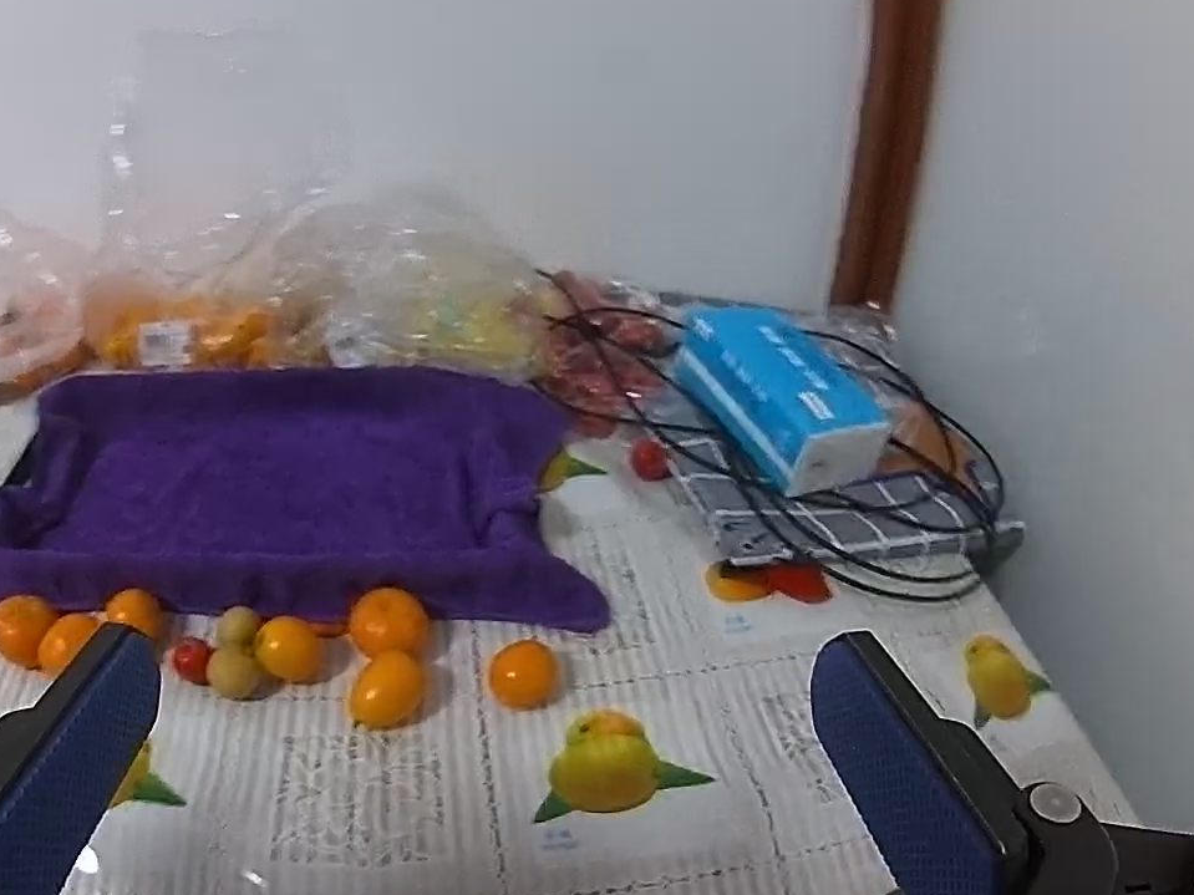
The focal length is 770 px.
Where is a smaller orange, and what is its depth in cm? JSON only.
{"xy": [385, 619], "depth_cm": 37.3}
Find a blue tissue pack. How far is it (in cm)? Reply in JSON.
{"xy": [807, 422], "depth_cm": 46.1}
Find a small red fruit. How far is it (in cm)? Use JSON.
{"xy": [192, 657], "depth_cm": 35.5}
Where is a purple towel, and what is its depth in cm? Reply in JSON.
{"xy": [212, 489], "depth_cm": 48.8}
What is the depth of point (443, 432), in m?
0.547
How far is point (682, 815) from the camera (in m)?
0.305
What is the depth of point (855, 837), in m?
0.286
